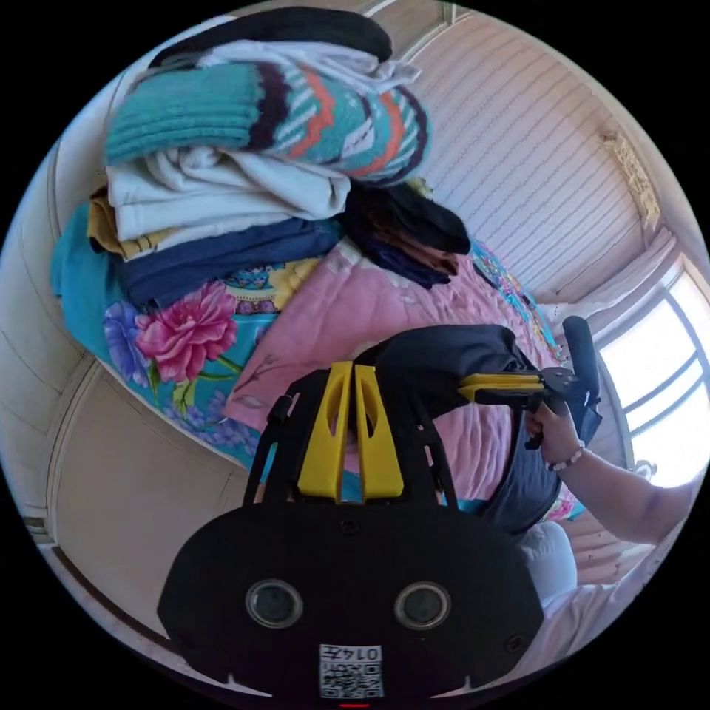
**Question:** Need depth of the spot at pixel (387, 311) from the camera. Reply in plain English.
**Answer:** The spot at pixel (387, 311) has a depth from the camera of 25.2 cm.

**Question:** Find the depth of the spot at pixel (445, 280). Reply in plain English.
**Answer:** The camera sees the spot at pixel (445, 280) at a depth of 40.4 cm.

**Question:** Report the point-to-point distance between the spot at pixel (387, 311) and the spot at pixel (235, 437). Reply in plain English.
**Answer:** Taking depth into account, the spot at pixel (387, 311) and the spot at pixel (235, 437) are 21.8 cm apart.

